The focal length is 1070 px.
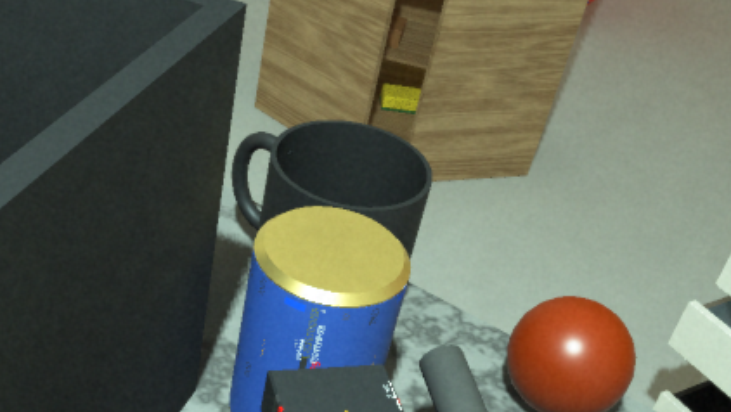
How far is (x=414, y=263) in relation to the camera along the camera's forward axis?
1925mm

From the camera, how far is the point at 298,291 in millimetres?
469

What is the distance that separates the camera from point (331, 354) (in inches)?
19.05

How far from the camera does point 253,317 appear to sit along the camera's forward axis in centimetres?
49.5

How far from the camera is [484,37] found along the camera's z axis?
78.50 inches

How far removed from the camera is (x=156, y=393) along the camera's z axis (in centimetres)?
49.1

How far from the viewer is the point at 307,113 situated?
2174mm

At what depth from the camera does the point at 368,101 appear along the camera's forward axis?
205.6 centimetres
